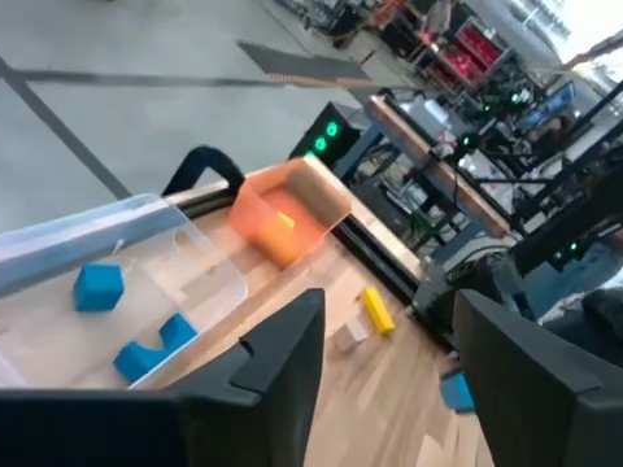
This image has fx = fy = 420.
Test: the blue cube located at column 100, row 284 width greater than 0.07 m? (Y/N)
N
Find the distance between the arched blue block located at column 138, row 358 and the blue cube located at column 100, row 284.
It's about 0.075 m.
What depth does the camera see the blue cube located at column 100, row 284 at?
Around 0.359 m.
